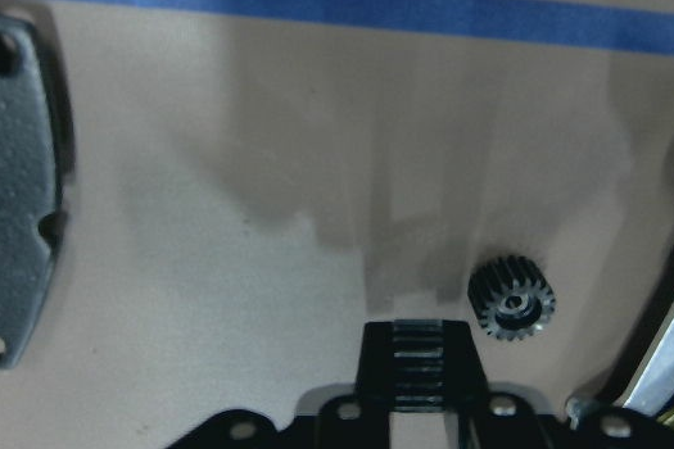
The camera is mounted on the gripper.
Compared with the jaws, the small dark bearing gear at pixel column 510, row 293 is off to the right.
In the gripper's frame, the small dark bearing gear at pixel column 510, row 293 sits relative to its pointing line, up or down, at 0.8 inches up.
